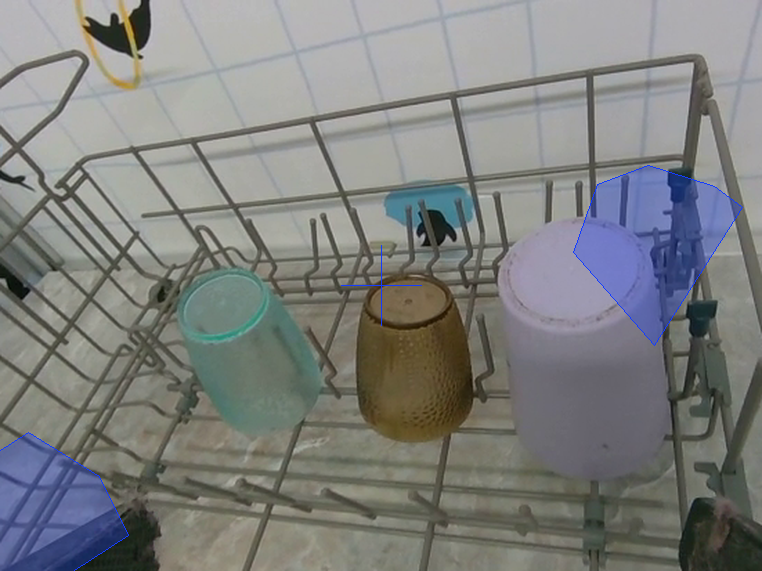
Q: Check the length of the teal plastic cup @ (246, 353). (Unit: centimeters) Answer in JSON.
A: {"result_cm": 11.6}
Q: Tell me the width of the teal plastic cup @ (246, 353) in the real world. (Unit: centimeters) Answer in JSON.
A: {"result_cm": 6.8}
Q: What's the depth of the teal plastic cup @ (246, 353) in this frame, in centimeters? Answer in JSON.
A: {"result_cm": 31.0}
